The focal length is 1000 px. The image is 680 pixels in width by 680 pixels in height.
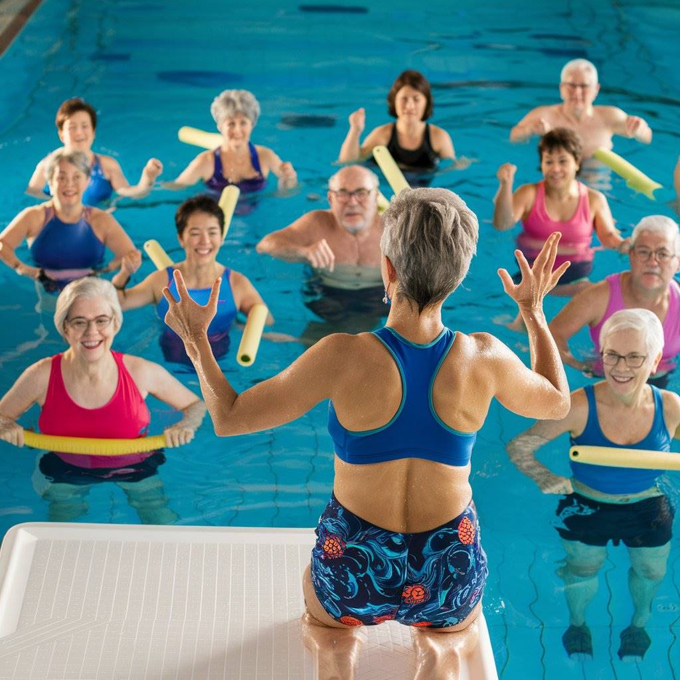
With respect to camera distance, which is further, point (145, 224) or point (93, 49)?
point (93, 49)

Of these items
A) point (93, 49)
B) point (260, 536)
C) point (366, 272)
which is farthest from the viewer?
point (93, 49)

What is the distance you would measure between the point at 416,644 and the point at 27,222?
12.8 feet

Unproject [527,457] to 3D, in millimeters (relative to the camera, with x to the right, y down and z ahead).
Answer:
(747, 467, 4000)

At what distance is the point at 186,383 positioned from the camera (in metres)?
4.96

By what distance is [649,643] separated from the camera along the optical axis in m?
3.60

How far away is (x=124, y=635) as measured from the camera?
8.89 feet

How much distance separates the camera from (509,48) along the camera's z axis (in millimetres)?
10484

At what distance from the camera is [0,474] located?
14.3 ft

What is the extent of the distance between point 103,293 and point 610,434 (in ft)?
6.74

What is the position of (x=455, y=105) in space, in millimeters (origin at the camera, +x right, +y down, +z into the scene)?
(1044, -2115, 9047)

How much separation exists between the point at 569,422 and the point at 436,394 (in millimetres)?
1805

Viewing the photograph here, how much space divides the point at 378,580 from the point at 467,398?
1.60 ft

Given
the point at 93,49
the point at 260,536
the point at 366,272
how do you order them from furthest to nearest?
1. the point at 93,49
2. the point at 366,272
3. the point at 260,536

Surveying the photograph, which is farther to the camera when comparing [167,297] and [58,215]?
[58,215]

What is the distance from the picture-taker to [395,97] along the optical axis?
7152 millimetres

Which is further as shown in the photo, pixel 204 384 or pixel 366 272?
pixel 366 272

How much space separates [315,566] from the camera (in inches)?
96.4

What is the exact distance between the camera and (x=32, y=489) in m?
4.21

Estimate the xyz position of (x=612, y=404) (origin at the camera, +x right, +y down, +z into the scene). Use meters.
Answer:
(1.06, 0.25, 3.90)

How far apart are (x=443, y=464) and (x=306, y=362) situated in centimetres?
41

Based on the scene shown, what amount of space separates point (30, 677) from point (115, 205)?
4794 millimetres

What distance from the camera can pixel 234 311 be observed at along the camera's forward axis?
5.02 metres
